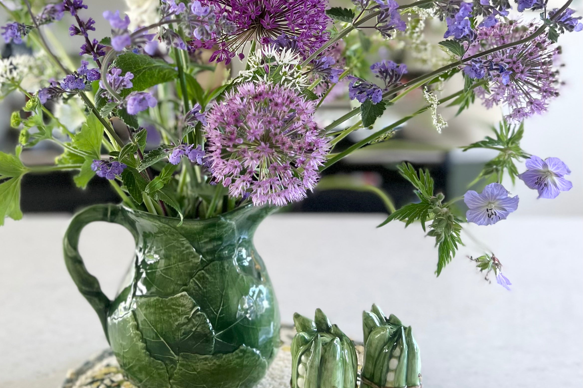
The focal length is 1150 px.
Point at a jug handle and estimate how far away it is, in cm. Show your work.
Location: (77, 261)
Endpoints: (95, 204), (106, 338)
Size in pixels = sqrt((106 - 95)^2 + (338 - 204)^2) = 134 px
Real size: about 10.7 cm
Depth = focal length * real size / size in pixels = 1150 * 10.7 / 134 = 91.8 cm
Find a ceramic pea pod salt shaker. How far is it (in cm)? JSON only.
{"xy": [322, 384], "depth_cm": 81.1}
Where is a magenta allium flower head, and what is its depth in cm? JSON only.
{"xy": [266, 0], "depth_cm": 73.7}
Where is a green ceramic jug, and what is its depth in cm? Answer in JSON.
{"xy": [186, 305], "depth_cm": 85.8}
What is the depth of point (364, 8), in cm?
75.2
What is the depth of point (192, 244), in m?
0.859
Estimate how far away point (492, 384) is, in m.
0.980
